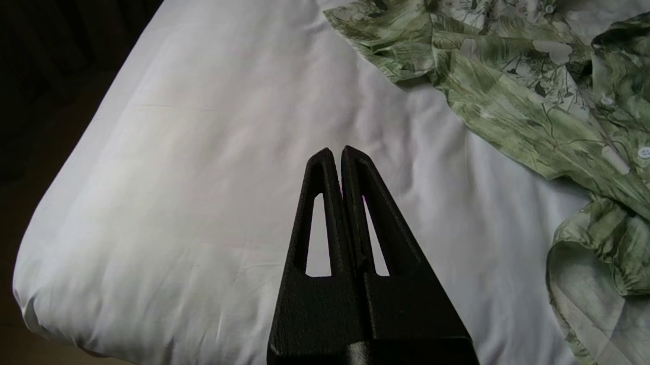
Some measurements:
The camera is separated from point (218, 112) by 15 in.
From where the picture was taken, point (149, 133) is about 13 in away.
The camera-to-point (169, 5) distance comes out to 18 in.
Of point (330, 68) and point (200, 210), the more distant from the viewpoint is point (330, 68).
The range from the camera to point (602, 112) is 18 in.
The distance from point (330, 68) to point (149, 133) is 9 in.
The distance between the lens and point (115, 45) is 48 in.
